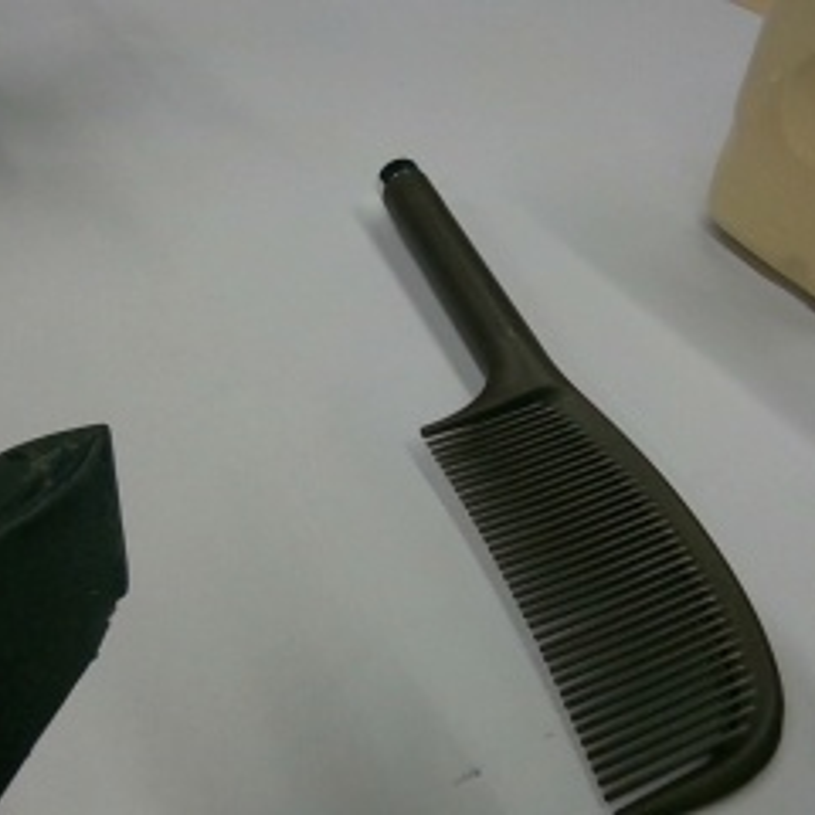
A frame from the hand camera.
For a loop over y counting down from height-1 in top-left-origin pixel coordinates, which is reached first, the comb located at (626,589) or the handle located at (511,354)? the comb
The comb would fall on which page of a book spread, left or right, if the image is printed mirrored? left
